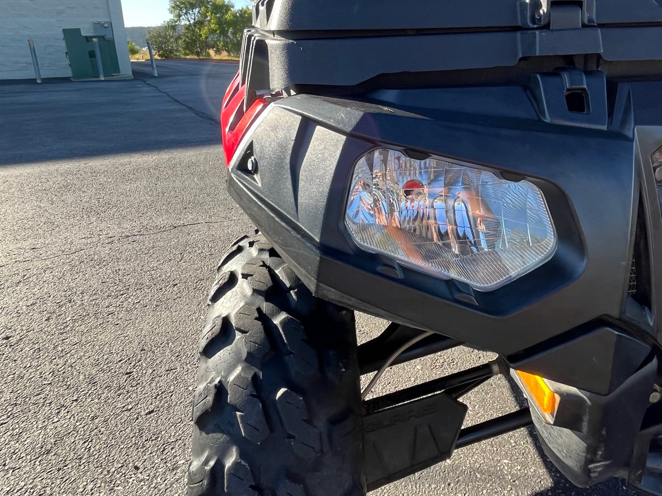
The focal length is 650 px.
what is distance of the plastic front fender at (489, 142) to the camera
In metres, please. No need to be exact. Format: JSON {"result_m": 0.67}
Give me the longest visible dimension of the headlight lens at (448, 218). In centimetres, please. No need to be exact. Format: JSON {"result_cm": 23}
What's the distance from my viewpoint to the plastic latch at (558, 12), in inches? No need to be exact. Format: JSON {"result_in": 28}
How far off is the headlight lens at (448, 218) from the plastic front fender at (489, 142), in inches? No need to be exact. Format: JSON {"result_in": 4}
